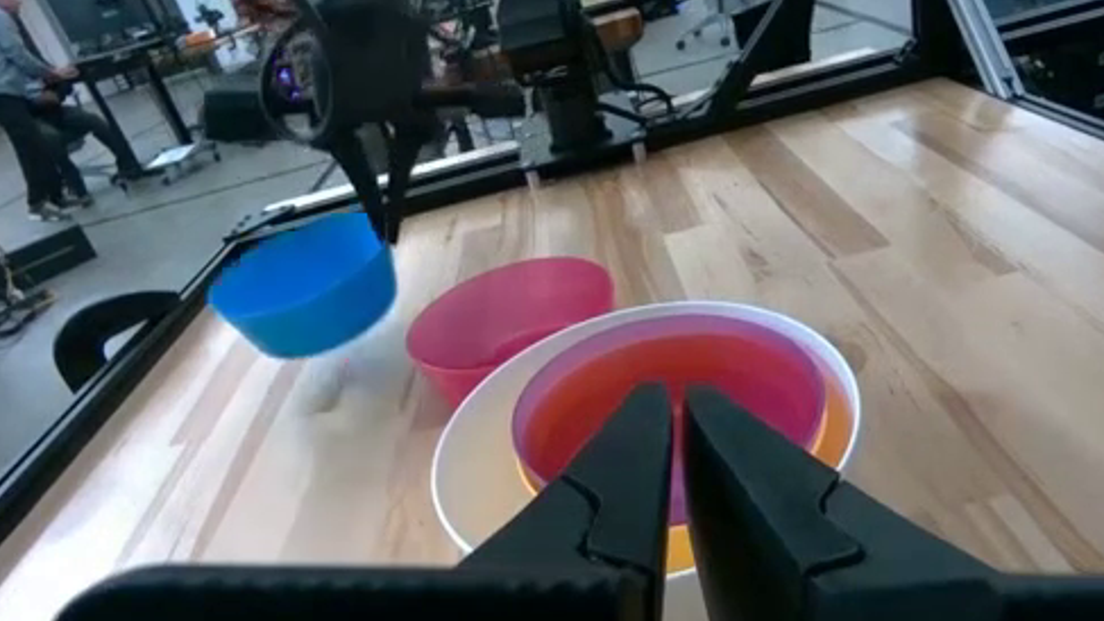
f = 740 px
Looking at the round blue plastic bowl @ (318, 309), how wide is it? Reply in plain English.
About 10.1 centimeters.
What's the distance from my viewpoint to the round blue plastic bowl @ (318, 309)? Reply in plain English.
Maybe 44.4 centimeters.
